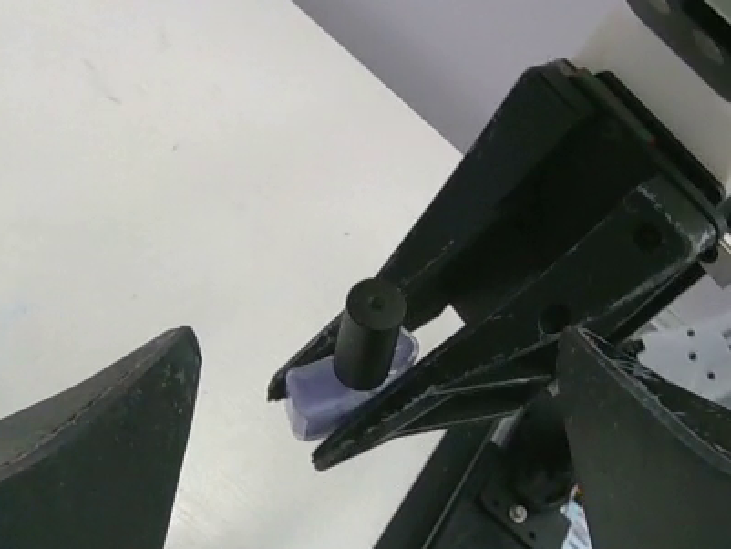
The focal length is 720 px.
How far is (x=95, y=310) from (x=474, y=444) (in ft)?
1.088

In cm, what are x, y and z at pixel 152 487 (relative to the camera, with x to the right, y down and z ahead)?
(-3.6, 3.6, 12.2)

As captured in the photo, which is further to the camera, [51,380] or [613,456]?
[51,380]

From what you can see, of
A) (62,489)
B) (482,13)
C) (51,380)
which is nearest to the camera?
(62,489)

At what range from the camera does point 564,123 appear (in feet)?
0.612

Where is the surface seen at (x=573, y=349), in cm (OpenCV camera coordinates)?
(4.1, 1.5, 13.8)

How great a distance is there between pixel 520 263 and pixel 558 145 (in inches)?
1.75

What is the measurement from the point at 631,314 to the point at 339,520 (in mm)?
383

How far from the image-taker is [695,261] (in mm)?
183

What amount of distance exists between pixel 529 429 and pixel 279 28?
506 millimetres

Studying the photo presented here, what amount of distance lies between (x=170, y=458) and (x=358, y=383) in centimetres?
6.2

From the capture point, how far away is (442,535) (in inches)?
22.07

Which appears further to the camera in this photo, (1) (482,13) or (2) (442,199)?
(1) (482,13)

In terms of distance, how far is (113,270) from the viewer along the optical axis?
0.554 meters

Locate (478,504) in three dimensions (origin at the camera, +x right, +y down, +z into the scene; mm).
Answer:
(92, 187, 583)

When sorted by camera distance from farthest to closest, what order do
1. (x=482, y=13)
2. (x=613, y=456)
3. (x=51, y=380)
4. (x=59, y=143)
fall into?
(x=482, y=13) → (x=59, y=143) → (x=51, y=380) → (x=613, y=456)

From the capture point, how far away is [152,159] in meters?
0.626

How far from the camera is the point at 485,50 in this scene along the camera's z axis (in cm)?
80.3

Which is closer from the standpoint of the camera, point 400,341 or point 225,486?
point 400,341

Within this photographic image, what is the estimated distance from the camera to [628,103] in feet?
0.631

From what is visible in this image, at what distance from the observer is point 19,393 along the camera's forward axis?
0.478 meters

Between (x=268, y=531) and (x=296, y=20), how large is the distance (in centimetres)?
56.6

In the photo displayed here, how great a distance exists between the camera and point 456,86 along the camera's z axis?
0.846 m
